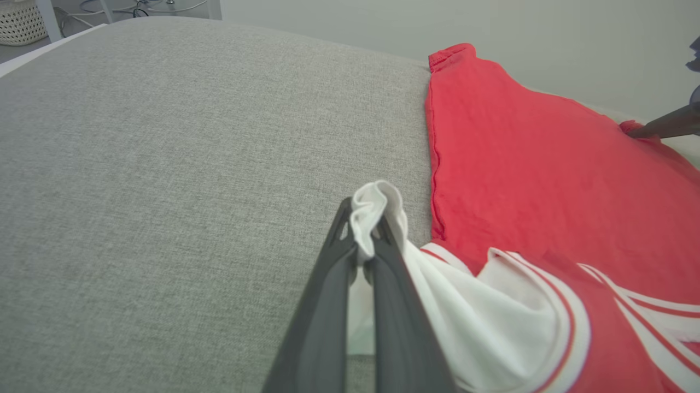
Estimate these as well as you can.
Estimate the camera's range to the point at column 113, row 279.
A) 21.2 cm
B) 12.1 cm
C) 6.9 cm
B
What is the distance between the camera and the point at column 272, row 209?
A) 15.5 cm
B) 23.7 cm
A
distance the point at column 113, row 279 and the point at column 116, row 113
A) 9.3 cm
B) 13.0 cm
B
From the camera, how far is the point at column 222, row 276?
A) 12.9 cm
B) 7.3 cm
A
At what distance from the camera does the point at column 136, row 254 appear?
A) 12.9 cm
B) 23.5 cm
A
